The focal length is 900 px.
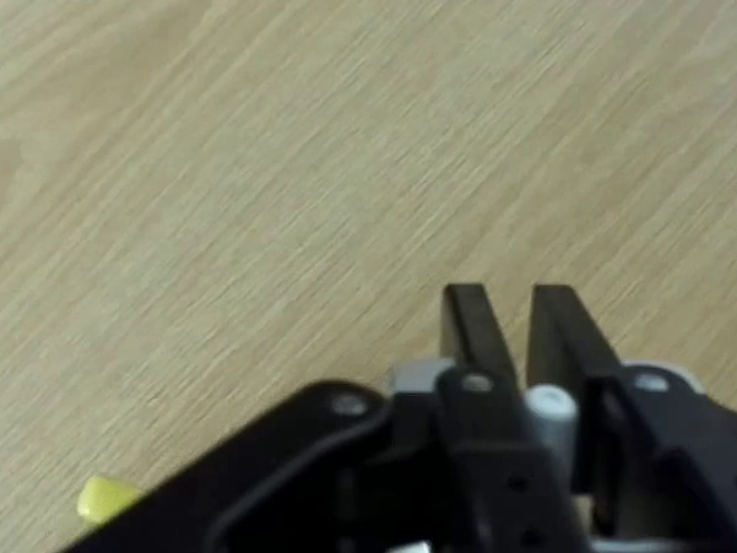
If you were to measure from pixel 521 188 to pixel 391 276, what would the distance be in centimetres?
8.2

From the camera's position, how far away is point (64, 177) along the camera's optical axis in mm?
431

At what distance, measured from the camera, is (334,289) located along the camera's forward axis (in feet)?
1.421

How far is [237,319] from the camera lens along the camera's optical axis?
0.424 m

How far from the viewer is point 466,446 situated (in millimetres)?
106

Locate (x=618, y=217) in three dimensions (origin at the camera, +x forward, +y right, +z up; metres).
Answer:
(0.459, 0.127, 0.030)

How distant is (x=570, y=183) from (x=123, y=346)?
235mm

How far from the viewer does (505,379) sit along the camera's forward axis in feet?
0.429

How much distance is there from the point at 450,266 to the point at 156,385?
0.151 metres

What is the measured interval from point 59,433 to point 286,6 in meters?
0.240

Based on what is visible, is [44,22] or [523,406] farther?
[44,22]

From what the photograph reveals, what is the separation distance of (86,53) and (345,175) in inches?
5.69

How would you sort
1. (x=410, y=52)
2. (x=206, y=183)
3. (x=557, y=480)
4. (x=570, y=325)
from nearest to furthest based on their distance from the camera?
(x=557, y=480) < (x=570, y=325) < (x=206, y=183) < (x=410, y=52)

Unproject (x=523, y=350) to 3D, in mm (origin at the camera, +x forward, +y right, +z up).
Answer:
(437, 74, -35)

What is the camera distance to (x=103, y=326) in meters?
0.417

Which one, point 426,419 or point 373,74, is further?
point 373,74

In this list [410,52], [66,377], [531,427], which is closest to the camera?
[531,427]

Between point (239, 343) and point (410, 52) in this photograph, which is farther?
point (410, 52)

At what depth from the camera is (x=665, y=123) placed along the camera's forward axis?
474 millimetres

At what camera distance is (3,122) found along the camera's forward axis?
0.434 metres

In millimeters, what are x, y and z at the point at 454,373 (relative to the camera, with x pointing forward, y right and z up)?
(131, 12, -14)

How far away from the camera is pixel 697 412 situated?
0.122m

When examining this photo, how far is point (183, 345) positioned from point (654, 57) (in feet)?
0.952
